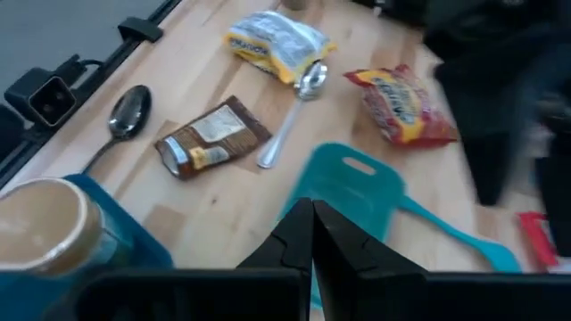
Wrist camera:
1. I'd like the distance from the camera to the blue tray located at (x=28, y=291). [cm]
24.9 centimeters
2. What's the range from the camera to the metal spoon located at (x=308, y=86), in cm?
39.7 centimeters
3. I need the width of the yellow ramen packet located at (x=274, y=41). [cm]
7.8 centimeters
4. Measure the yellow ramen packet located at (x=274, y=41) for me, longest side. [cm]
11.5 centimeters
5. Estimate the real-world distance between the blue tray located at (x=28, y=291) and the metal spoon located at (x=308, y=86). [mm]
364 millimeters
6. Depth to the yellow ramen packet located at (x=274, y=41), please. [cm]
38.6 centimeters
